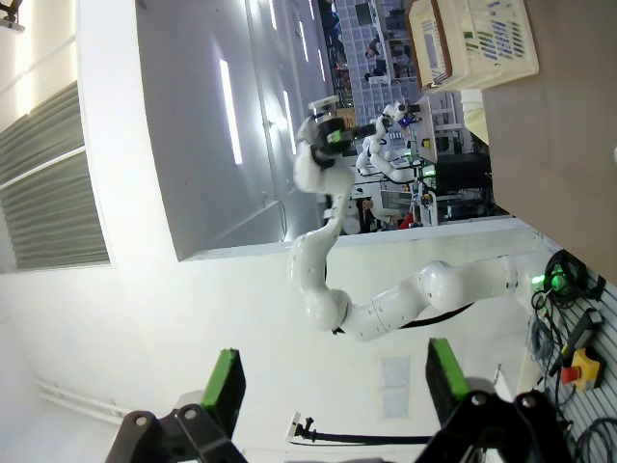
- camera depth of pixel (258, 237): 351.8 cm
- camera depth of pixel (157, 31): 203.6 cm
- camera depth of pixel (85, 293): 246.6 cm
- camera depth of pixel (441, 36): 52.7 cm
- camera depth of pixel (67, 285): 249.5 cm
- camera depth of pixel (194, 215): 249.9 cm
